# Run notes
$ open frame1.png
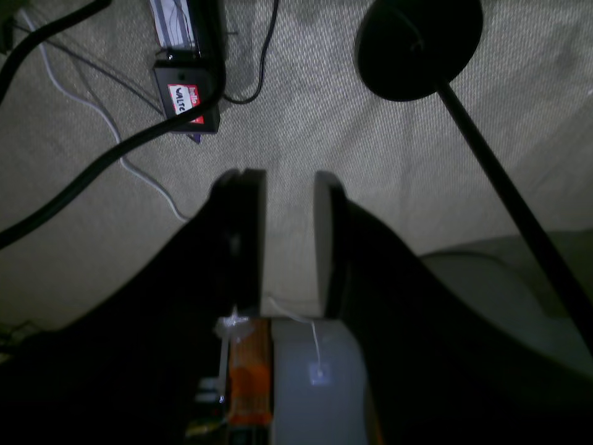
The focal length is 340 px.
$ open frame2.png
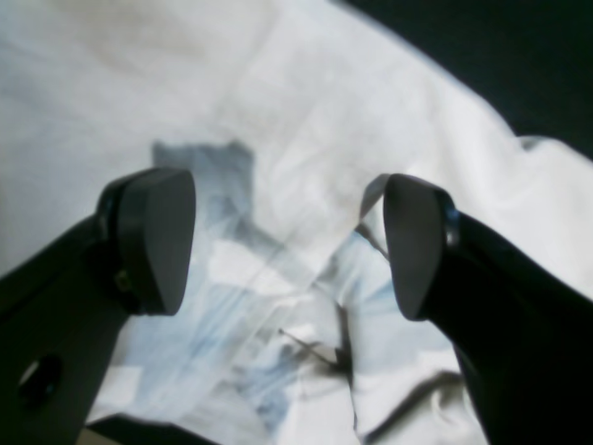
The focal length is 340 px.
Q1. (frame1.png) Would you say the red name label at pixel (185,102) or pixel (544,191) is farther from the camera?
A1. pixel (544,191)

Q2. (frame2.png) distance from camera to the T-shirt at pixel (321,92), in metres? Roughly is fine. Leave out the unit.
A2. 0.14

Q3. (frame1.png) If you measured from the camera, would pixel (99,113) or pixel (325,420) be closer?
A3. pixel (99,113)

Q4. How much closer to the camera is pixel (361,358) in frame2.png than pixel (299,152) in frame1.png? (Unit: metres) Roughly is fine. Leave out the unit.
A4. 0.65

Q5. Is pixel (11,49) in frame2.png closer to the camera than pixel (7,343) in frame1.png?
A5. Yep

